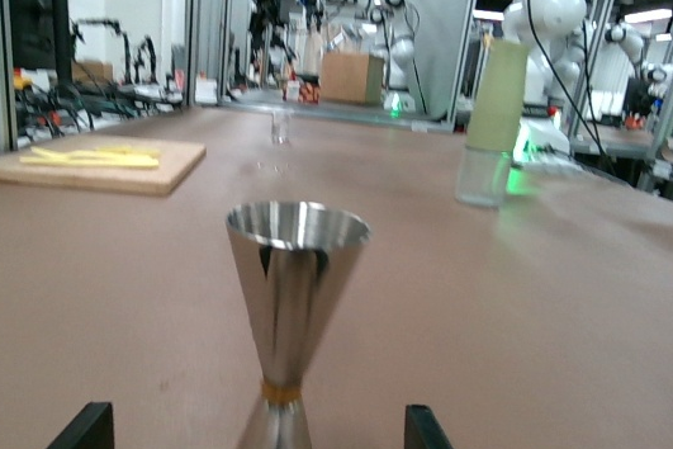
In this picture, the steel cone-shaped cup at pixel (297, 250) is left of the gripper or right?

I'm going with right.

